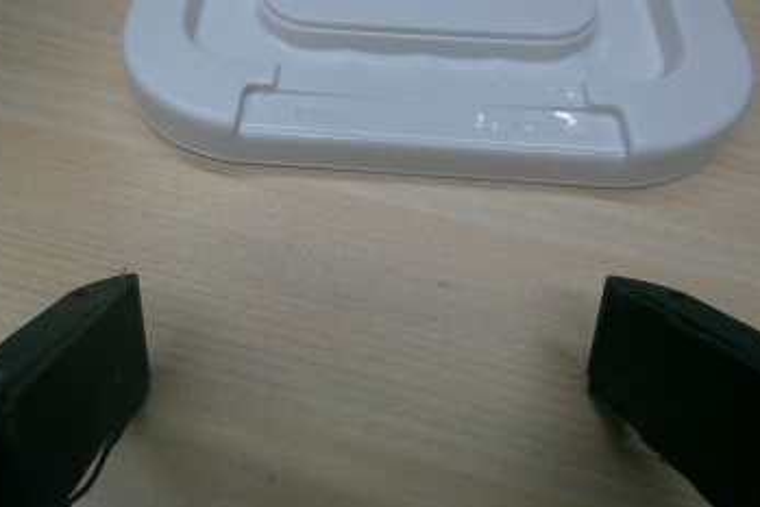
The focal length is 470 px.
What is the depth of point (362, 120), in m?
0.12
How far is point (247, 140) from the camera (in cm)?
11.6
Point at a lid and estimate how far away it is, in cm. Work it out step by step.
Pixel: (440, 83)
Opposite edges: (133, 93), (750, 93)
Apparent size = 750 − 133 = 617 px
True size ≈ 15.6 cm
Depth = focal length × true size / apparent size = 470 × 15.6 / 617 = 11.9 cm
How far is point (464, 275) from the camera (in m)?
0.11
